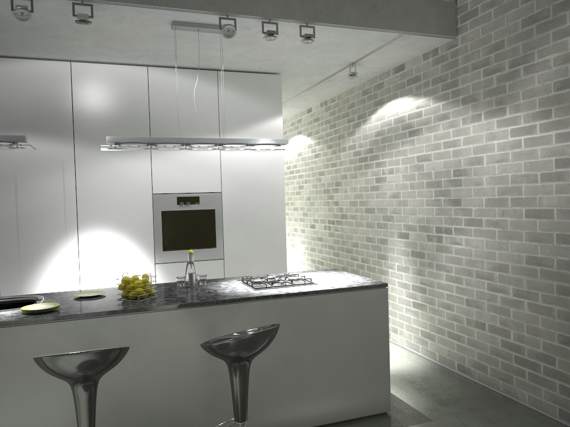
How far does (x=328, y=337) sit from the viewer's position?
3.50 metres

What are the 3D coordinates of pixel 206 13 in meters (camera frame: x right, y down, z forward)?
(-0.57, -1.46, 3.60)

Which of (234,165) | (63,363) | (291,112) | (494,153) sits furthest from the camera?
(291,112)

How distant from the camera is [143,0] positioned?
3.42m

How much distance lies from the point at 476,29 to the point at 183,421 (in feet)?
12.3

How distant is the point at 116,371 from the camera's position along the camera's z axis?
3014mm

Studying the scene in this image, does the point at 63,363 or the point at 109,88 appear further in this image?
the point at 109,88

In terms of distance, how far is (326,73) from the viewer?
5.44m

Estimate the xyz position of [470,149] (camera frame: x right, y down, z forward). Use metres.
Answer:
(1.58, -0.54, 4.22)

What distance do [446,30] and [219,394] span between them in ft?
11.4

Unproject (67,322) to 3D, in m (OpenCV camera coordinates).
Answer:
(-1.28, 0.64, 2.92)

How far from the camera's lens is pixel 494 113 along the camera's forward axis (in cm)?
394

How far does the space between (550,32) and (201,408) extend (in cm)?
347

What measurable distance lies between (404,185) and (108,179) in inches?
118

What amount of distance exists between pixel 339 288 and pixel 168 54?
2.70 metres

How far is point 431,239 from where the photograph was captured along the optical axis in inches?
188

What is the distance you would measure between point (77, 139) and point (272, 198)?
2.02 m

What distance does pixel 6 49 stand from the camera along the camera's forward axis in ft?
14.1

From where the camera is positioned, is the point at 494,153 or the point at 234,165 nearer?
the point at 494,153

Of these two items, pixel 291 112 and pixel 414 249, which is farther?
pixel 291 112

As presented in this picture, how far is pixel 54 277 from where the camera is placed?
15.2ft

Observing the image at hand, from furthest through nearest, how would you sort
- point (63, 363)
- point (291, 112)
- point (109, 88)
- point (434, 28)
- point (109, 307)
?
point (291, 112) → point (109, 88) → point (434, 28) → point (109, 307) → point (63, 363)

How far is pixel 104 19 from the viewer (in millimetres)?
3654
